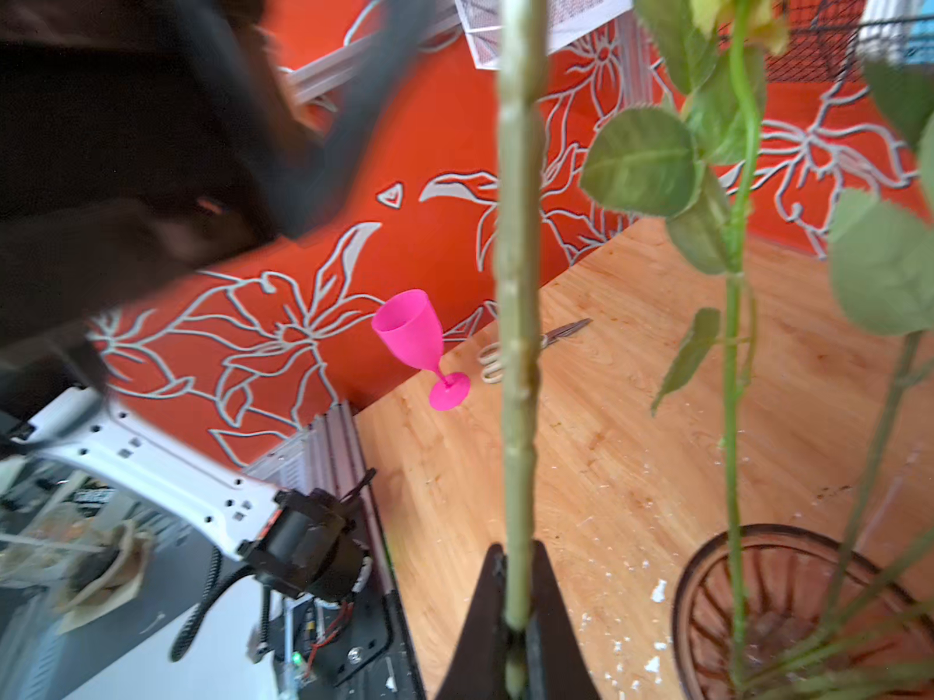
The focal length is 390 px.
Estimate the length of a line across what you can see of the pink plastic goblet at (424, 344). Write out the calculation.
Physical size ≈ 18.7 cm
Endpoints: (390, 298), (464, 398)
Apparent size = √((464 - 390)² + (398 - 298)²) = 124 px
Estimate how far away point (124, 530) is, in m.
0.636
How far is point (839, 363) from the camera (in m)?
0.458
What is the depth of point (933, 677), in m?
0.143
